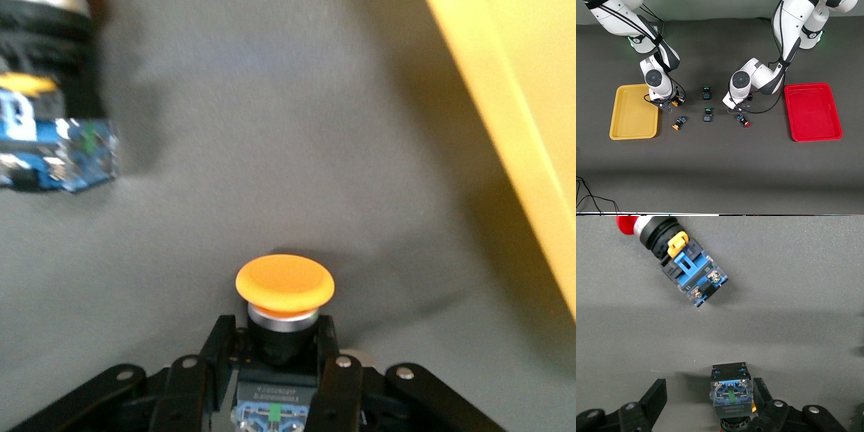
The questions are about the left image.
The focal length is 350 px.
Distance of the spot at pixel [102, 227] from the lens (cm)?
15.4 cm
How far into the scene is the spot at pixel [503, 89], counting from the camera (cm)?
11.5 cm
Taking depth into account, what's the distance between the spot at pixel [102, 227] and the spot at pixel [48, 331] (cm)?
6.2 cm
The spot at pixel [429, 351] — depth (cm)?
17.9 cm
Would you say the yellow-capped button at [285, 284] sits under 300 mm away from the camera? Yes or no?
yes
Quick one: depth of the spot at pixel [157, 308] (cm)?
16.6 cm
